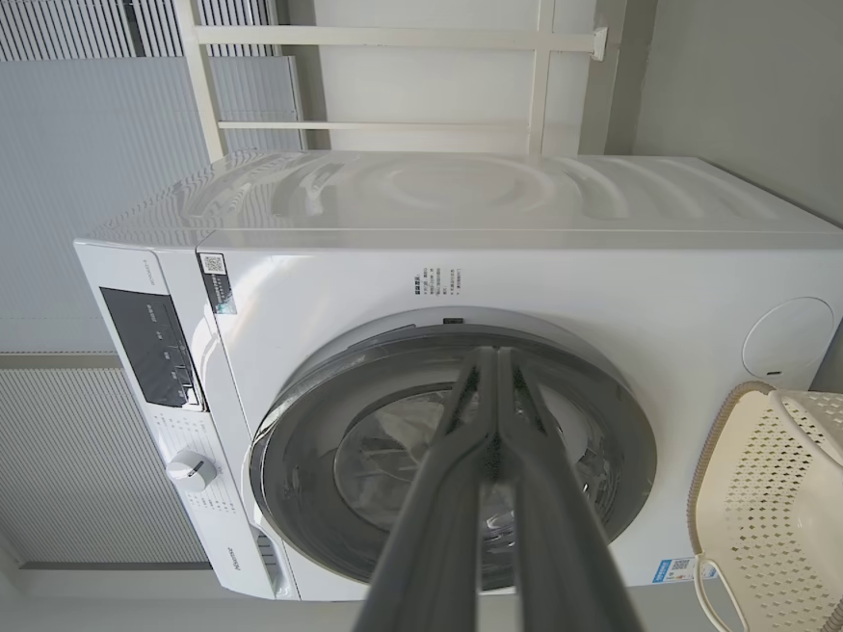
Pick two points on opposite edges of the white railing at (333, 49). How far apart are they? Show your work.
Real size: about 85.9 cm
Edges: (183, 49), (603, 49)
Apparent size = 603 - 183 = 420 px
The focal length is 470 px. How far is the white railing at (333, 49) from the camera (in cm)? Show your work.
Depth = focal length * real size / apparent size = 470 * 85.9 / 420 = 96.1 cm
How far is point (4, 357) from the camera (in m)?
1.317
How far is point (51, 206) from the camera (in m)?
1.130
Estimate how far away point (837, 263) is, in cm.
46.7
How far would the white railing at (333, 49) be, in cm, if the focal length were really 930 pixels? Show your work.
Depth = focal length * real size / apparent size = 930 * 85.9 / 420 = 190.2 cm
